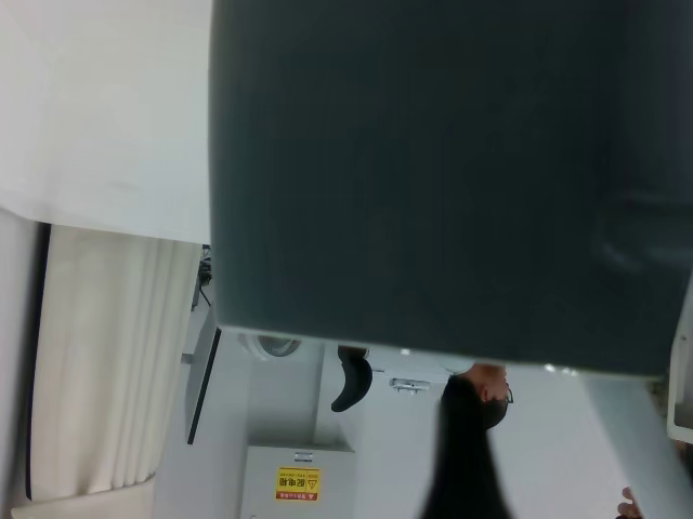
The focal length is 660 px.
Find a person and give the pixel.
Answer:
(482, 389)

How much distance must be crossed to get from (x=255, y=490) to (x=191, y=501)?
0.334 meters

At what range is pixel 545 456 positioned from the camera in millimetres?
2682

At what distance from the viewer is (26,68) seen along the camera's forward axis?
0.868 ft

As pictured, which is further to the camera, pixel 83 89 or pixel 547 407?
pixel 547 407

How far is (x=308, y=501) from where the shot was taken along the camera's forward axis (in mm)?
3580

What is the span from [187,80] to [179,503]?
3.571 metres

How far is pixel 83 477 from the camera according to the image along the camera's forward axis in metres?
0.866

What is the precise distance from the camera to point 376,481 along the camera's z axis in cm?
361.7

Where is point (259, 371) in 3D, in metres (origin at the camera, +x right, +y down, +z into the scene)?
(-0.447, 0.581, 3.597)

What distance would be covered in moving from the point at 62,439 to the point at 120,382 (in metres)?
0.099

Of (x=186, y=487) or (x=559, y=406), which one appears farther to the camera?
(x=186, y=487)

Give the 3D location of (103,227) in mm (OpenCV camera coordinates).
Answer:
(-271, -43, 755)

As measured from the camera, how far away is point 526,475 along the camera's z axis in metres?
2.708

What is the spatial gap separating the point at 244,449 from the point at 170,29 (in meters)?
3.537

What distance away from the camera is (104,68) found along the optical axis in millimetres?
255

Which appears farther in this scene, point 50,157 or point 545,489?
point 545,489

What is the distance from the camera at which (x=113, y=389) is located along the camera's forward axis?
0.864 m
